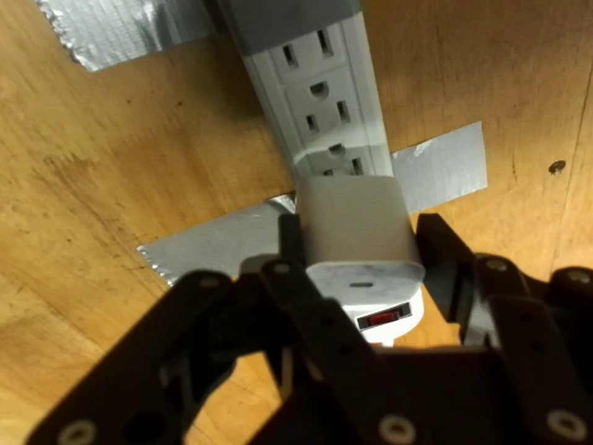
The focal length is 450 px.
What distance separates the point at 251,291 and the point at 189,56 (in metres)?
0.11

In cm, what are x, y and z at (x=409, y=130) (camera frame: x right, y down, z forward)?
(5.6, -4.6, 22.7)

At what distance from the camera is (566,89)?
0.23m

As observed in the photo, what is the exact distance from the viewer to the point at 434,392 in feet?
0.28

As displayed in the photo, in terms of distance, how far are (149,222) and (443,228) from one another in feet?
0.50

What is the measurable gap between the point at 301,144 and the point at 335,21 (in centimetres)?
5.0

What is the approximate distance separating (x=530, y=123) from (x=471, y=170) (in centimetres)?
3.7

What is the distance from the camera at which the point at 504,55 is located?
0.682 ft

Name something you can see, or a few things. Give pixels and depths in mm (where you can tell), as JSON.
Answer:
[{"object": "adapter", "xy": [346, 77], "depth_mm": 169}, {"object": "gray tape", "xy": [442, 164], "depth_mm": 246}, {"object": "outlets", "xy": [320, 89], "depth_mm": 175}, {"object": "switch", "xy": [385, 318]}]

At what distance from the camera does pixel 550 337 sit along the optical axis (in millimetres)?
91

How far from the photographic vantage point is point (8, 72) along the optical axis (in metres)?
0.17

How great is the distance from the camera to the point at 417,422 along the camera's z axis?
69mm

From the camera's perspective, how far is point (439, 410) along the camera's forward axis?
0.263 feet

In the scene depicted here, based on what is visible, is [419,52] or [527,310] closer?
[527,310]

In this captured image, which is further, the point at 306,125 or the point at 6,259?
the point at 6,259

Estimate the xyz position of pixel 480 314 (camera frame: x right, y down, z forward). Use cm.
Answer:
(4.3, 2.1, 10.6)

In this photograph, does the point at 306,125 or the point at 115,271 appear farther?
the point at 115,271

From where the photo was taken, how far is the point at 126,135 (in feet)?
0.66
